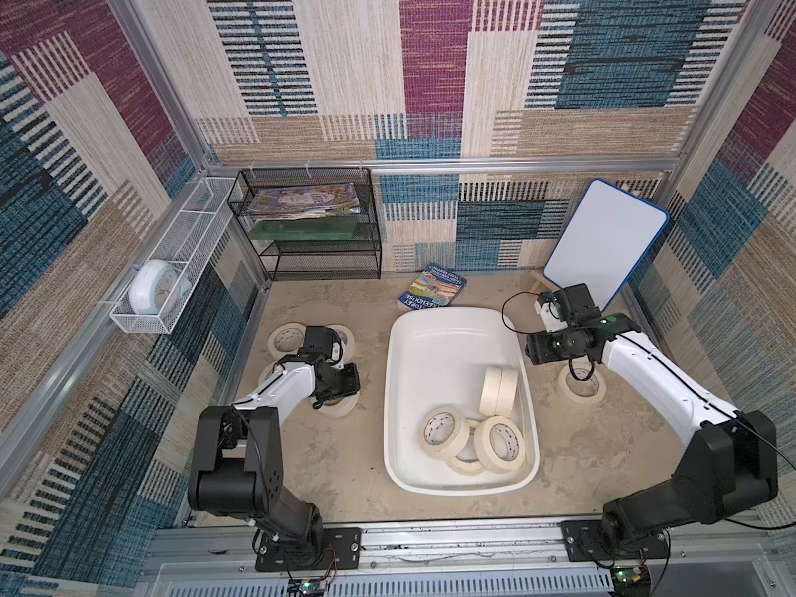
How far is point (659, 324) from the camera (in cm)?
109.9
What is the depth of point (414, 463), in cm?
84.6
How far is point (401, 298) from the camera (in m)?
1.125
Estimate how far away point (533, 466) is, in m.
0.768
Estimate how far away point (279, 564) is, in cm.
73.1
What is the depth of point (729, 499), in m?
0.437
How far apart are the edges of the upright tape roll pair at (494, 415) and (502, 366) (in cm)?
11.2
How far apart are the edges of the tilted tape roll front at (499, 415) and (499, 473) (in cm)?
12.1
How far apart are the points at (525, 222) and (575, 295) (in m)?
0.520
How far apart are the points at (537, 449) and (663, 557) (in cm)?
30.2
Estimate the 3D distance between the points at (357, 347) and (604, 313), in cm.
67.9
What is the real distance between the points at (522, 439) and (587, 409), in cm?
20.6
